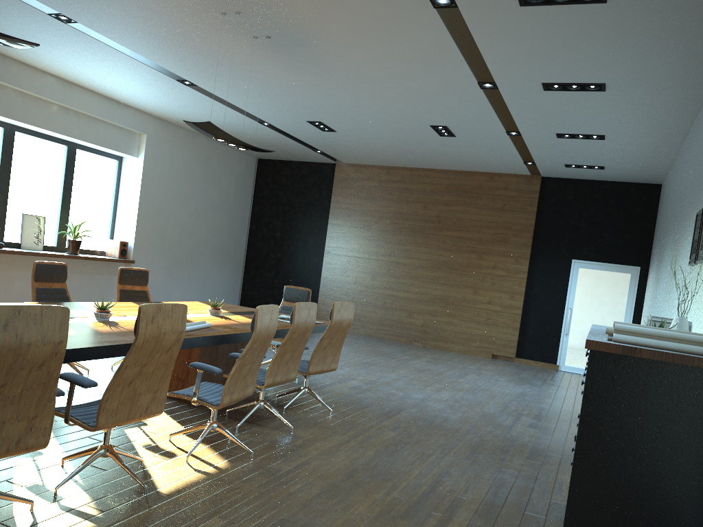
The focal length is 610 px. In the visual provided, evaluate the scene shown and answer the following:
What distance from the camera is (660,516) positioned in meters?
3.43

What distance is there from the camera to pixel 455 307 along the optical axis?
12.5 metres

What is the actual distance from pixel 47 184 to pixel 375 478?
8.13 meters

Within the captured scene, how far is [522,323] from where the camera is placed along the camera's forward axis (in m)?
12.1

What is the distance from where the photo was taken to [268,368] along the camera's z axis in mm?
4974

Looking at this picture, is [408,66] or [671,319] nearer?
[671,319]

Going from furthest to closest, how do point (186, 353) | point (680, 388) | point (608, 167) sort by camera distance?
point (608, 167)
point (186, 353)
point (680, 388)

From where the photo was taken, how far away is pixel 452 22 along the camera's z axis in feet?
17.6

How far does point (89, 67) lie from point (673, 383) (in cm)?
820

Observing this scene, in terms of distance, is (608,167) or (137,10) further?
(608,167)

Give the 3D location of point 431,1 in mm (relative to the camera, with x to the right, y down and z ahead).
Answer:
(656, -2379, 4989)

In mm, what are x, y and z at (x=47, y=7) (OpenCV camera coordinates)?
(-3146, -2947, 6299)

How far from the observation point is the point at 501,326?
39.8 ft

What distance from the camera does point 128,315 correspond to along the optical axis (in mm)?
5259

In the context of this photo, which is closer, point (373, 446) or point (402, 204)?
point (373, 446)

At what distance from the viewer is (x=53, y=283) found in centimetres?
614

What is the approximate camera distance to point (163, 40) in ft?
22.4

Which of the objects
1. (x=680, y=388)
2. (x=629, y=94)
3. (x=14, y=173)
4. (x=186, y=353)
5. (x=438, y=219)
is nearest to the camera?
(x=680, y=388)

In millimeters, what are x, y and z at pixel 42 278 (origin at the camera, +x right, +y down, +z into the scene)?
(-3031, -131, 5973)

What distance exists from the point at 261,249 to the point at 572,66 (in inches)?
373

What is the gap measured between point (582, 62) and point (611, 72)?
1.23ft

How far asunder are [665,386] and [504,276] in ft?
28.9

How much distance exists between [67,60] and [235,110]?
2547mm
